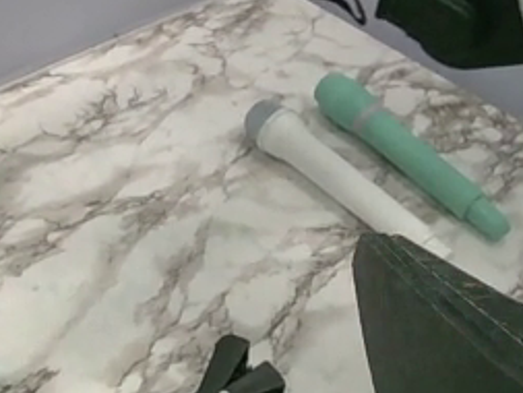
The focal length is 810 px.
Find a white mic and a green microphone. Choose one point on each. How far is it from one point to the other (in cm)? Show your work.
White mic: at (275, 129), depth ~ 77.1 cm
Green microphone: at (346, 102), depth ~ 80.6 cm
Difference in the image plane ~ 8.0 cm
Depth difference = 80.6 - 77.1 = 3.5 cm
Total distance = sqrt(difference in the image plane**2 + depth difference**2) = sqrt(8.0**2 + 3.5**2) = 8.7 cm
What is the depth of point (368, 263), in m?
0.142
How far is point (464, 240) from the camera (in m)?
0.718
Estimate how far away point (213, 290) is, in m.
0.665
